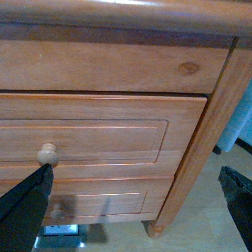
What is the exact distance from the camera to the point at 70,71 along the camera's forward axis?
199 mm

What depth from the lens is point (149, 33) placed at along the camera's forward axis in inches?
7.37

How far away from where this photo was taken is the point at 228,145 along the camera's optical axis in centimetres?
75.3

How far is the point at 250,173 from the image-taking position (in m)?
0.71

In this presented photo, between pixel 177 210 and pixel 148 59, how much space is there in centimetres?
32.2

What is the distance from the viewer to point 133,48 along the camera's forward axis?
0.19 meters

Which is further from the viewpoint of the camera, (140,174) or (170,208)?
(170,208)

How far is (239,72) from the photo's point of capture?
0.23 meters

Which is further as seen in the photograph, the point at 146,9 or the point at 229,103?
the point at 229,103

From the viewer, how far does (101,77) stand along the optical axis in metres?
0.21

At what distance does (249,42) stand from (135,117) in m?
0.14

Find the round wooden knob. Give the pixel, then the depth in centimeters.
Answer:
(47, 153), 24.9 centimeters

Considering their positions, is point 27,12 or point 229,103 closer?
point 27,12

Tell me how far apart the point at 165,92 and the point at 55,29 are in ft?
0.42

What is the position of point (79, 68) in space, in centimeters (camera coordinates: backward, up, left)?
(-19.8, 5.5, 4.5)

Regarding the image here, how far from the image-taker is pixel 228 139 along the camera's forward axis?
2.433 feet

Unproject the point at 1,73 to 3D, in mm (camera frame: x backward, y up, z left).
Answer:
(-192, 49, 117)

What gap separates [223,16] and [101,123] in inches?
6.11
